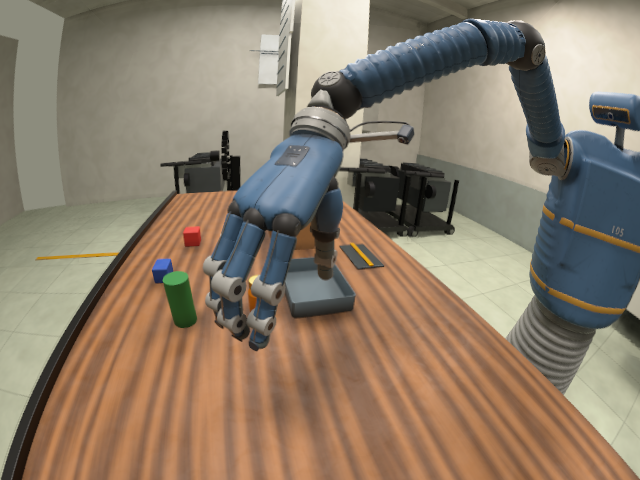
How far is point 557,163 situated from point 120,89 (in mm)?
6045

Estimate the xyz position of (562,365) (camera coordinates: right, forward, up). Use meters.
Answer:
(0.891, 0.663, -0.461)

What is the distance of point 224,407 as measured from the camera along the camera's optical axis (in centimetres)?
39.6

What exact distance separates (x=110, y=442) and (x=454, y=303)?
34.24 inches

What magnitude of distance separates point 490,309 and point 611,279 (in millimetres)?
1696

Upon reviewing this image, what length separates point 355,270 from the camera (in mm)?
880

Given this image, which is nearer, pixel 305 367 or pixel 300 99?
pixel 305 367

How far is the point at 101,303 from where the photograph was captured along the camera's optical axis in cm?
59.0

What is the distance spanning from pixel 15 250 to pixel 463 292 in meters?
5.796

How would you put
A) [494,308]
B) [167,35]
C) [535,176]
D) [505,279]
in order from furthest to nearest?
[167,35]
[535,176]
[505,279]
[494,308]

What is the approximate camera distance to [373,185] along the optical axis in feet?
9.975

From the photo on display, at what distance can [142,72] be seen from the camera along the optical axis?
12.243ft

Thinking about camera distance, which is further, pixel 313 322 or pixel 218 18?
pixel 218 18

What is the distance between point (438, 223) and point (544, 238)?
307.9 centimetres

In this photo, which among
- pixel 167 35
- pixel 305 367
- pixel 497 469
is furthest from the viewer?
pixel 167 35

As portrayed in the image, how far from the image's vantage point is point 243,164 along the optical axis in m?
5.038

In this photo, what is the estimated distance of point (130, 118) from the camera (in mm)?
4013

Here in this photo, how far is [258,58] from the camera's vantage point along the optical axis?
4.282 metres

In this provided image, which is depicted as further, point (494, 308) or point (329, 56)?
point (329, 56)

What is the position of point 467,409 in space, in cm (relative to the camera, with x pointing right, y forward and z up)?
(27.4, 39.6, -31.5)

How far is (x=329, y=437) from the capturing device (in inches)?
14.25

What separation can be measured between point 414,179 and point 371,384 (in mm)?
3284

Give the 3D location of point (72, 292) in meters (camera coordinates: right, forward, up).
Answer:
(-2.283, 1.797, -0.484)
